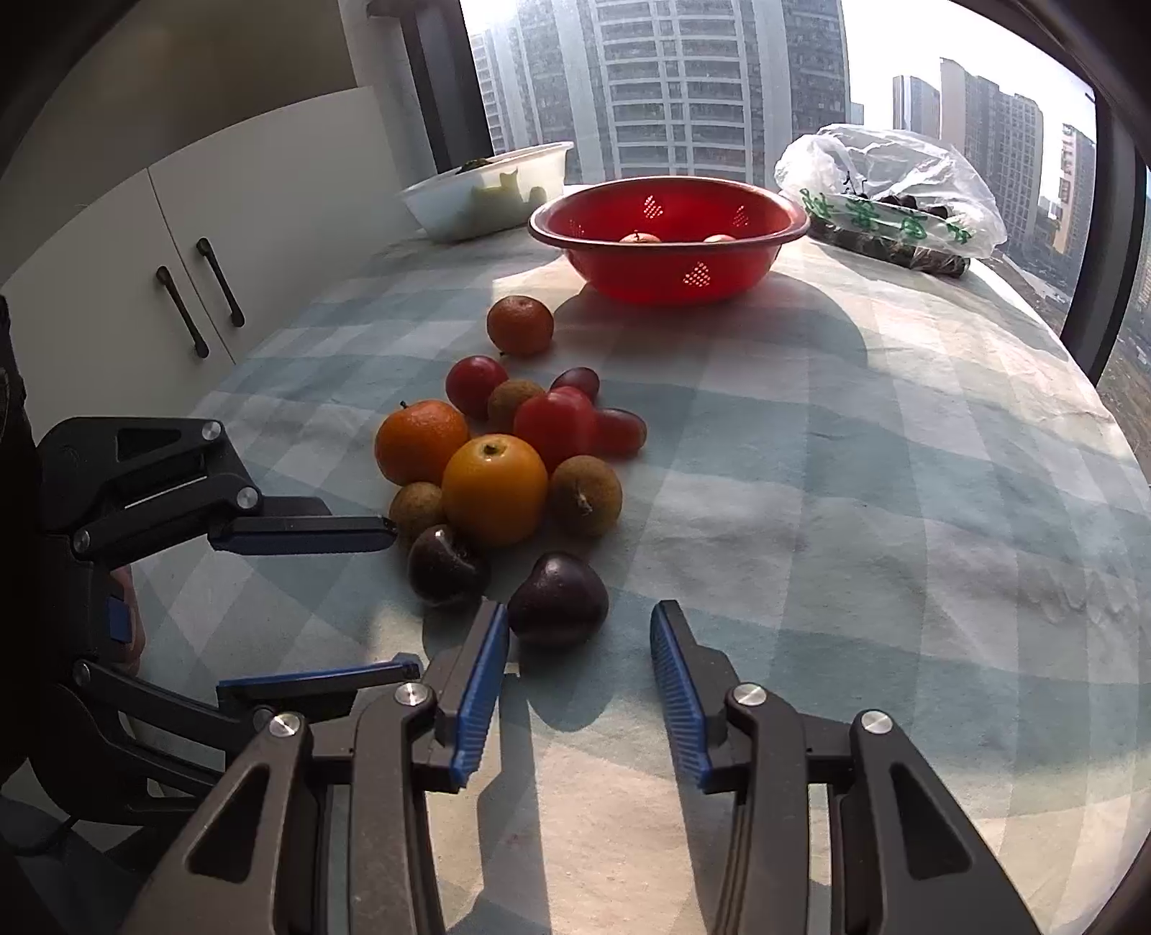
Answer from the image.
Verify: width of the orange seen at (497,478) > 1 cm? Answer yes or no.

Yes.

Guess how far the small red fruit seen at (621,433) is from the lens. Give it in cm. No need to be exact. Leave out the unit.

17

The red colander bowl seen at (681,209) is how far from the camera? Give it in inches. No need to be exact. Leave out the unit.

12

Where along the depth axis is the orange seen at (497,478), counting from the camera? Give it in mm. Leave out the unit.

136

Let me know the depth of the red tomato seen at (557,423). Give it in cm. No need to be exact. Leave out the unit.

16

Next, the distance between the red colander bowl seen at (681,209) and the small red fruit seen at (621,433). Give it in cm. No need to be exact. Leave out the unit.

27

